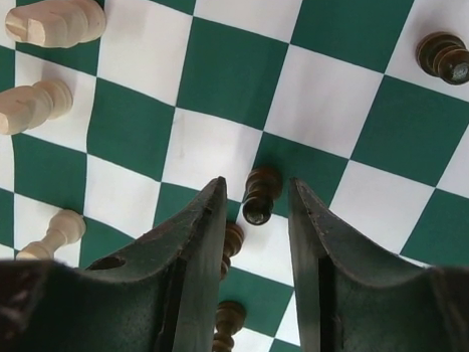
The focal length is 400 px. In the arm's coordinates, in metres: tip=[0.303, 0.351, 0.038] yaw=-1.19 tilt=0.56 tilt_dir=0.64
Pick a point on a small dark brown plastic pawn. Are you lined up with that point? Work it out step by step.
Small dark brown plastic pawn: pixel (263, 187)
Spot straight below the gripper: (257, 186)
Offset right in the picture ≈ 0.003 m
Offset up in the picture ≈ -0.001 m
Picture right, in the arm's axes = (cos(yaw), sin(yaw)) = (cos(-1.19), sin(-1.19)) = (0.372, -0.928)
Picture up, in the arm's axes = (-sin(yaw), cos(yaw)) = (0.928, 0.372)
Move = offset right · picture right + offset up · picture up = 0.003 · (0.372, -0.928) + (-0.001) · (0.928, 0.372) = (0.000, -0.003) m
Goal = tip + move = (0.303, 0.351) + (0.000, -0.003) = (0.303, 0.348) m
Distance to move = √(0.000² + (-0.003)²) = 0.003 m
Lined up (within 0.02 m)? 0.003 < 0.02, so yes
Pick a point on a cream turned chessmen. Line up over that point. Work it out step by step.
Cream turned chessmen: pixel (53, 23)
Spot straight below the gripper: (257, 186)
Offset right in the picture ≈ -0.064 m
Offset up in the picture ≈ 0.059 m
Picture right, in the arm's axes = (cos(yaw), sin(yaw)) = (cos(-1.19), sin(-1.19)) = (0.372, -0.928)
Picture up, in the arm's axes = (-sin(yaw), cos(yaw)) = (0.928, 0.372)
Move = offset right · picture right + offset up · picture up = -0.064 · (0.372, -0.928) + 0.059 · (0.928, 0.372) = (0.031, 0.081) m
Goal = tip + move = (0.303, 0.351) + (0.031, 0.081) = (0.334, 0.432) m
Distance to move = √(0.031² + 0.081²) = 0.087 m
Lined up before moving (within 0.02 m)? 0.087 ≥ 0.02, so no
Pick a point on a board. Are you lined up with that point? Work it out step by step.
Board: pixel (270, 13)
Spot straight below the gripper: (257, 186)
Offset right in the picture ≈ 0.002 m
Offset up in the picture ≈ 0.062 m
Picture right, in the arm's axes = (cos(yaw), sin(yaw)) = (cos(-1.19), sin(-1.19)) = (0.372, -0.928)
Picture up, in the arm's axes = (-sin(yaw), cos(yaw)) = (0.928, 0.372)
Move = offset right · picture right + offset up · picture up = 0.002 · (0.372, -0.928) + 0.062 · (0.928, 0.372) = (0.058, 0.021) m
Goal = tip + move = (0.303, 0.351) + (0.058, 0.021) = (0.361, 0.372) m
Distance to move = √(0.058² + 0.021²) = 0.062 m
Lined up (within 0.02 m)? 0.062 ≥ 0.02, so no
